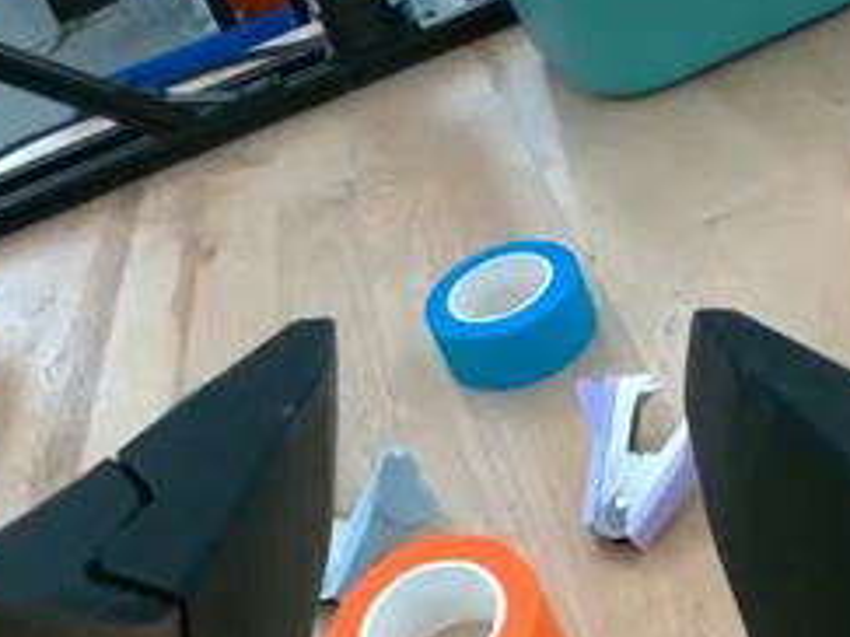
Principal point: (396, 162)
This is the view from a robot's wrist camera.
What is the camera-relative position of the blue tape roll, in cm, with the axes x right, y down, z forward?
[4.2, 5.4, 45.2]
